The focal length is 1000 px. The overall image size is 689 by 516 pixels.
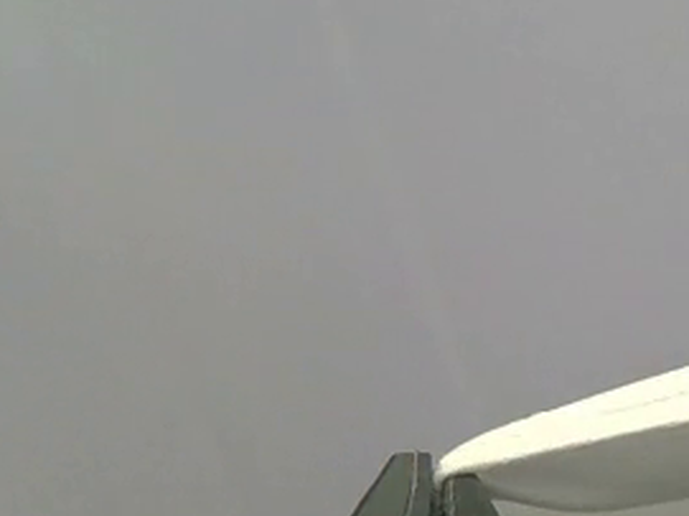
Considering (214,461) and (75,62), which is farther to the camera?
(214,461)

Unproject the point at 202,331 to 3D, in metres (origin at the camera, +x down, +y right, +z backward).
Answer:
(0.046, -0.085, -0.616)

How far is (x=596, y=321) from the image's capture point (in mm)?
618

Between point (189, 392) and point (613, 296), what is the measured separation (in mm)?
271

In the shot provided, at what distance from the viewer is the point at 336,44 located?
1.891ft

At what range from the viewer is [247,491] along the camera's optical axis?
0.64 m

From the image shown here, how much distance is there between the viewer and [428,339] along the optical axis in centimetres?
61.9

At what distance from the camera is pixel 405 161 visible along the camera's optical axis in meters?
0.59

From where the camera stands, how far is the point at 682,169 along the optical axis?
59.7cm

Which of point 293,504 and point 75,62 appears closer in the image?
point 75,62

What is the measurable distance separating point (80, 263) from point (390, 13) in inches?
9.06

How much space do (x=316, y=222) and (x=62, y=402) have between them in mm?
194

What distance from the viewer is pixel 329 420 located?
631 mm

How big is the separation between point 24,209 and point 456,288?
25.6 centimetres

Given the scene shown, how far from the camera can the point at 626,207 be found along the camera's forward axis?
1.974 feet

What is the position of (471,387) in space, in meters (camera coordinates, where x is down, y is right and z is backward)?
(0.083, 0.081, -0.627)

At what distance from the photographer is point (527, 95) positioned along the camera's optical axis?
58.5 centimetres

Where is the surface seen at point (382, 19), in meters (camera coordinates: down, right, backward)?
(-0.132, 0.023, -0.573)

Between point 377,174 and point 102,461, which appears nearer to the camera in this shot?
point 377,174

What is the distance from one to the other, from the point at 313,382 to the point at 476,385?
103mm

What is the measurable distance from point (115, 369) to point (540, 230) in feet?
0.90
